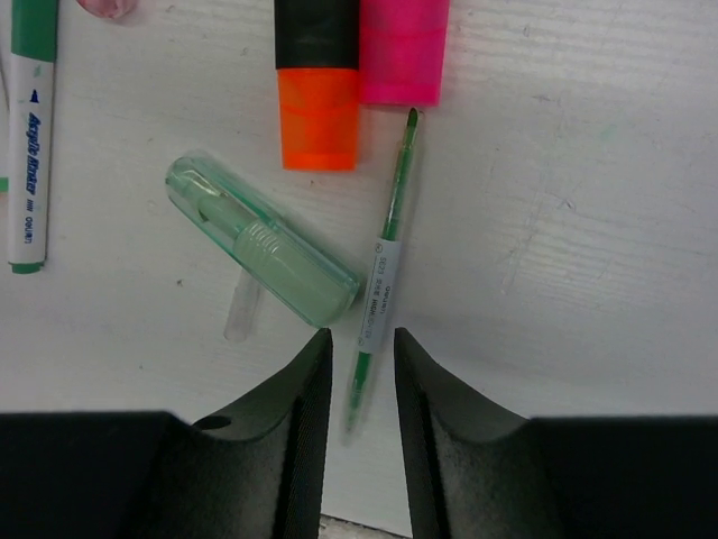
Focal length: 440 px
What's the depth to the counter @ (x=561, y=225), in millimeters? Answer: Approximately 154 millimeters.
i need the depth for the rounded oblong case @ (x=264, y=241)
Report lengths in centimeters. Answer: It's roughly 16.5 centimeters from the lens.
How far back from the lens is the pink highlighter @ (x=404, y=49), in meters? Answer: I'd say 0.129 meters.
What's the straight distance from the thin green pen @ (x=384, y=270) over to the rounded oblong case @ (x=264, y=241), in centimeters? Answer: It's about 4.6 centimeters.
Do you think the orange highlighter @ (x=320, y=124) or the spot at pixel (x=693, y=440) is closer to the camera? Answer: Looks like the spot at pixel (x=693, y=440).
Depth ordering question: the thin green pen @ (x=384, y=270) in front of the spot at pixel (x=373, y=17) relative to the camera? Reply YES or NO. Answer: NO.
